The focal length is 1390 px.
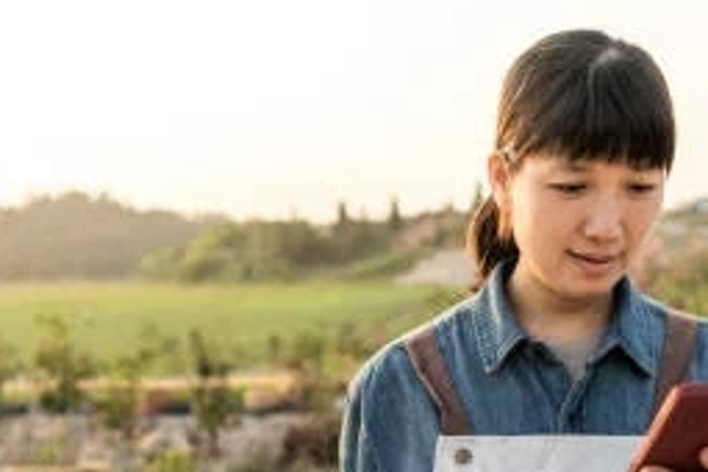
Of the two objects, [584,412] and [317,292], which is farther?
[317,292]

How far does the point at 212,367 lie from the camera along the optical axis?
8.73 meters

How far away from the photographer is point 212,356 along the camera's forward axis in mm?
9172

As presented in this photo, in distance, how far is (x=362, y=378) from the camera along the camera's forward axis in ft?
5.23

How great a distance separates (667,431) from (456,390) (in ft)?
1.27

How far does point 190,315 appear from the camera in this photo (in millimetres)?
20737

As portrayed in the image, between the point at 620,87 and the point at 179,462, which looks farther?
the point at 179,462

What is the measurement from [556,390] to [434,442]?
0.15 m

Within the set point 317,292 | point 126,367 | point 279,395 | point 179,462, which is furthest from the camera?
point 317,292

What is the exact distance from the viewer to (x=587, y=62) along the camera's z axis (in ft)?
4.94

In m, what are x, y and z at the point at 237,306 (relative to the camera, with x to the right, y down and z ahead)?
(-1.91, 1.18, 23.10)

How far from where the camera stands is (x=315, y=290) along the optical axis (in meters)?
27.2

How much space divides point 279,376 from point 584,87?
1116 cm

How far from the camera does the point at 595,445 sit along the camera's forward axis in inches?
56.5

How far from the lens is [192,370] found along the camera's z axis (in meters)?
9.22

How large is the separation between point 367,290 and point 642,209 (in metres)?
24.8

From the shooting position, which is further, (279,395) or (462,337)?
(279,395)

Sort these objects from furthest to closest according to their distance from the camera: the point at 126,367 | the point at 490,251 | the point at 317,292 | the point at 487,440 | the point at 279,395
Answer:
the point at 317,292 → the point at 279,395 → the point at 126,367 → the point at 490,251 → the point at 487,440

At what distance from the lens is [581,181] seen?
1500 millimetres

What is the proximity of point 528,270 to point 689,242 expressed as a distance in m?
29.8

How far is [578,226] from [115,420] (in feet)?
24.5

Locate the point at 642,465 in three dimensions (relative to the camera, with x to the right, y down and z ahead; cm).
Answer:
(26, 20, 121)

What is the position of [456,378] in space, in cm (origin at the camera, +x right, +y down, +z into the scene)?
(11, 16, 154)
